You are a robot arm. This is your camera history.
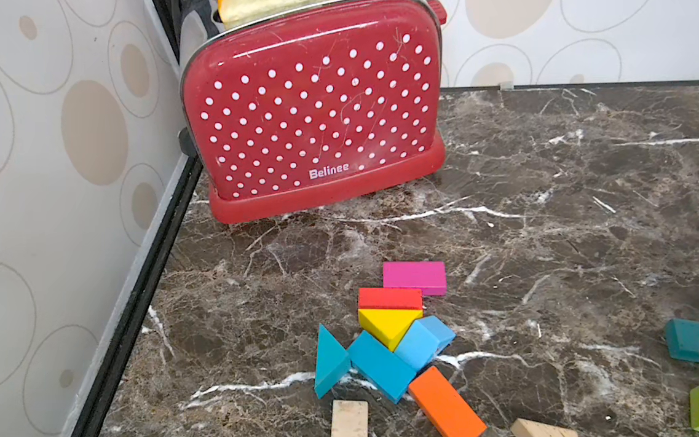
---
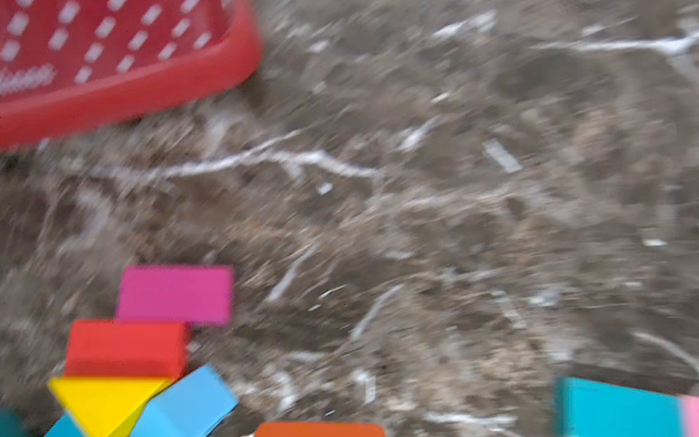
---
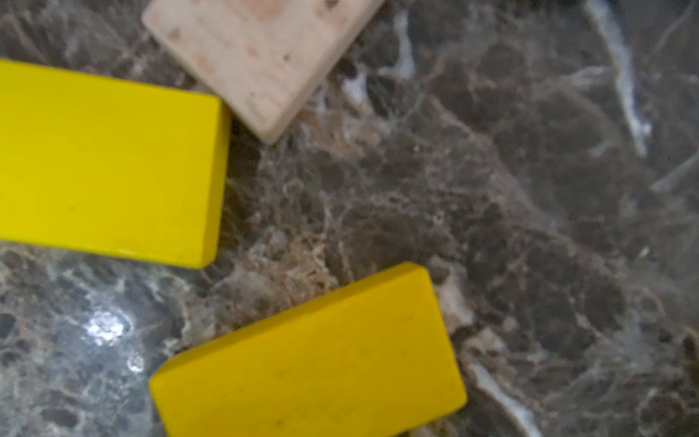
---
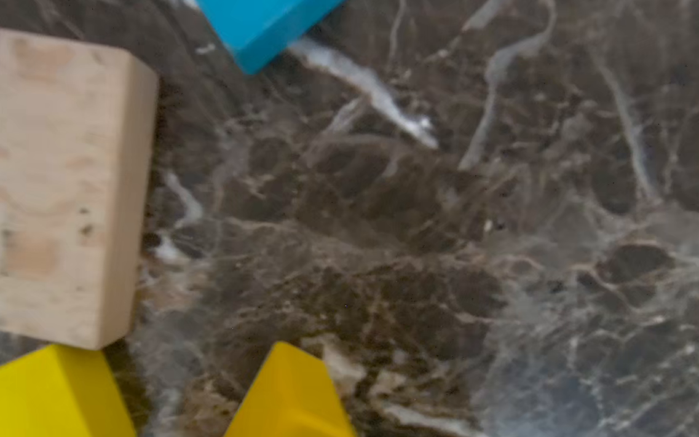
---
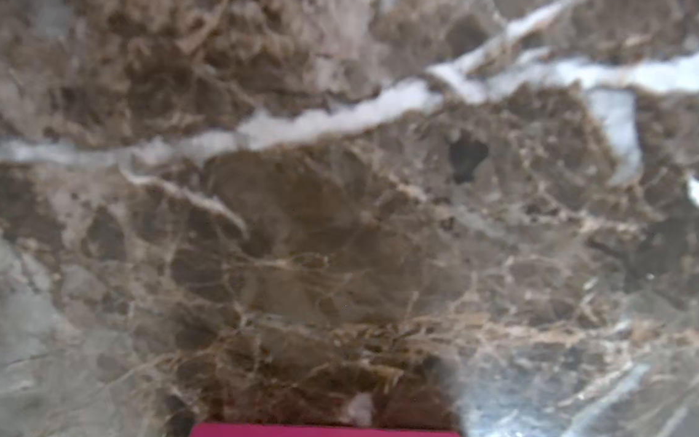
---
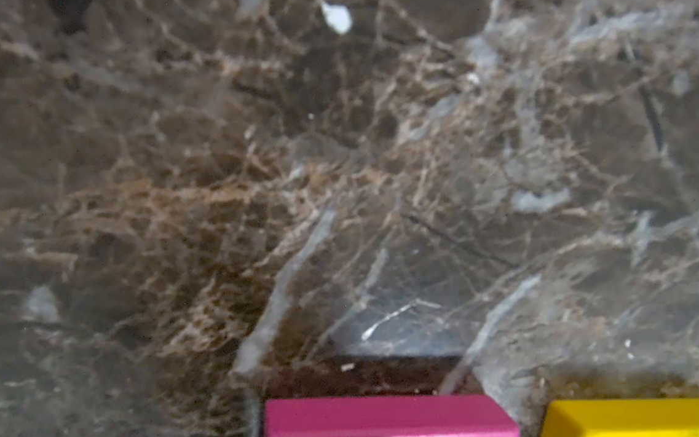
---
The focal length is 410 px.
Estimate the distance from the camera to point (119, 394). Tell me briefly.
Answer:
The estimated depth of point (119, 394) from the camera is 3.5in.
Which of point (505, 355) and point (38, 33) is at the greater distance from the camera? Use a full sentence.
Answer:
Of point (505, 355) and point (38, 33), the more remote from the camera is point (505, 355).
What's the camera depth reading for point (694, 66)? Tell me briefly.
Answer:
From the lens, point (694, 66) is about 4.3in away.
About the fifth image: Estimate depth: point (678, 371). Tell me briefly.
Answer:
Point (678, 371) sits 3.8in from the camera.
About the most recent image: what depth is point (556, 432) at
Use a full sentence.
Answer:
Relative to the camera, point (556, 432) sits at a depth of 4.4in.
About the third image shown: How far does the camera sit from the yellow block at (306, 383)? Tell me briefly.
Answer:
The depth of the yellow block at (306, 383) is 3.1in.
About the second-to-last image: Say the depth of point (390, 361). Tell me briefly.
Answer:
By my estimate, point (390, 361) is 3.5in from the camera.
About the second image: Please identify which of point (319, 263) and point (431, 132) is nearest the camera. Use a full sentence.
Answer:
In the comparison between point (319, 263) and point (431, 132), the closer to the camera is point (319, 263).
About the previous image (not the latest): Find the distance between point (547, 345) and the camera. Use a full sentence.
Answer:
The distance between the camera and point (547, 345) comes out to 3.7in.
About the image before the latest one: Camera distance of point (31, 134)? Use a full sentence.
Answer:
Seen from the camera, point (31, 134) lies at a depth of 3.0in.
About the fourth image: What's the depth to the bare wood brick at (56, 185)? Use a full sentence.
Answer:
Measured from the camera, the bare wood brick at (56, 185) is 3.2in away.
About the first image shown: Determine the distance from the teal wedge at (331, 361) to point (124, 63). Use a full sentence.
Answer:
The teal wedge at (331, 361) and point (124, 63) sit about 16.8in from each other.
